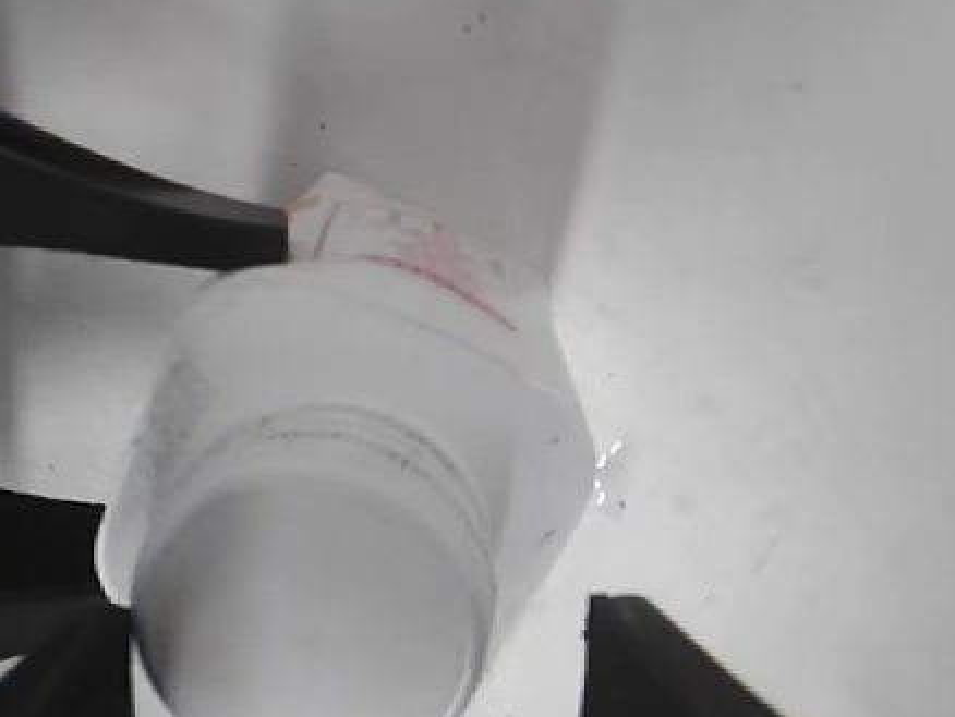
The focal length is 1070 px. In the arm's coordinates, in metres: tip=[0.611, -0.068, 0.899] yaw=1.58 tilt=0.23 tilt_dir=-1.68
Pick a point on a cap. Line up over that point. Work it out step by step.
Cap: pixel (310, 628)
Where the gripper would land: (361, 679)
Error right in the image ≈ -0.003 m
Error up in the image ≈ 0.013 m
Image right, in the arm's axes = (cos(yaw), sin(yaw)) = (cos(1.58), sin(1.58)) = (-0.009, 1.000)
Image up, in the arm's axes = (-sin(yaw), cos(yaw)) = (-1.000, -0.009)
Move = error right · image right + error up · image up = -0.003 · (-0.009, 1.000) + 0.013 · (-1.000, -0.009) = (-0.013, -0.003) m
New position = tip + move = (0.611, -0.068) + (-0.013, -0.003) = (0.598, -0.071) m
Length of the move = √((-0.013)² + (-0.003)²) = 0.013 m
Lined up before moving (within 0.02 m)? 0.013 < 0.02, so yes
